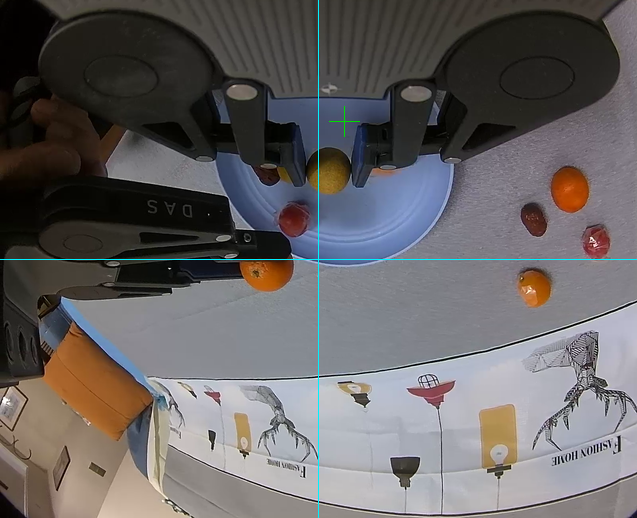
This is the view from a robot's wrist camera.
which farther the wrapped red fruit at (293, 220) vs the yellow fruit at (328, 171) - the wrapped red fruit
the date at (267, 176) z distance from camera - 24.7 cm
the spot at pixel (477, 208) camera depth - 23.4 cm
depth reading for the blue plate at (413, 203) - 23.8 cm
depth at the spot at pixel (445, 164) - 19.8 cm
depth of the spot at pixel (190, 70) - 4.9 cm
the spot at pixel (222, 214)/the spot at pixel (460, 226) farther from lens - the spot at pixel (460, 226)
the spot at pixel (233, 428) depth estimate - 68.3 cm
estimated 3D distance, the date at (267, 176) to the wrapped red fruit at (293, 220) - 4.5 cm
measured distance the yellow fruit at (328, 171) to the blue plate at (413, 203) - 12.4 cm
